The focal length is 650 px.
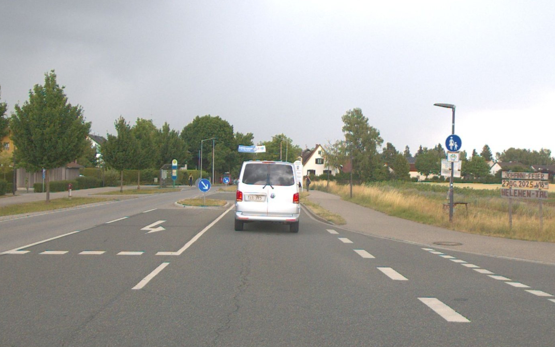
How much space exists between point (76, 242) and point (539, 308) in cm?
1031

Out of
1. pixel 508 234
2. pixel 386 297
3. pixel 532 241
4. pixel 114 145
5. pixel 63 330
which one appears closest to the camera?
pixel 63 330

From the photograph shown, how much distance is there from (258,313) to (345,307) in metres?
1.07

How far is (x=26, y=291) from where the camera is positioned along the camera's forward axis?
8600 millimetres

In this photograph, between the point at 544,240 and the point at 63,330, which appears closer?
the point at 63,330

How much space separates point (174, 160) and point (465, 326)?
62.5 m

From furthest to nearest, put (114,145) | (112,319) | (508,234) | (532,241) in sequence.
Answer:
1. (114,145)
2. (508,234)
3. (532,241)
4. (112,319)

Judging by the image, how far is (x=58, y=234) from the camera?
55.1 ft

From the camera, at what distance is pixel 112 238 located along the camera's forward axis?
1580cm

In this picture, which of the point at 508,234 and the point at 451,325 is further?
the point at 508,234

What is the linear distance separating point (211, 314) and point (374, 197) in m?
34.6

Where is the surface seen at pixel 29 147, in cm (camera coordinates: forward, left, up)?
(3761, 1433, 141)

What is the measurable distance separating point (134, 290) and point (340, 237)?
9314 mm

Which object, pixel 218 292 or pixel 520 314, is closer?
pixel 520 314

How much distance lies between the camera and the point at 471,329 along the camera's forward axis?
6627mm

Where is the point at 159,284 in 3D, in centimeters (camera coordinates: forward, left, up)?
(917, 166, -149)

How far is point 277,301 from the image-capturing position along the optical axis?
26.5 feet

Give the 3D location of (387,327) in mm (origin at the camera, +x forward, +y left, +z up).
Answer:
(6709, -1133, -1519)

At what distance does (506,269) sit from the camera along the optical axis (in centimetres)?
1168

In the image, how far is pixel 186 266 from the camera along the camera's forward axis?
36.0ft

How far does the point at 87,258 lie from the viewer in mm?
11994

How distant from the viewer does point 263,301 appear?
8.05m

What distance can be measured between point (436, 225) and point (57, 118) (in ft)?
79.3
